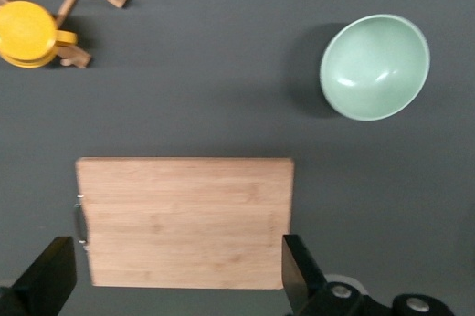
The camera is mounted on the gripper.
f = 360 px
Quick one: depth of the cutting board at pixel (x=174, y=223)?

~56.9 cm.

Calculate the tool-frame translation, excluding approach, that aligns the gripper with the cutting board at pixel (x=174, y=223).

Left: 3.5 cm; down: 13.2 cm.

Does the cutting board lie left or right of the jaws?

Left.

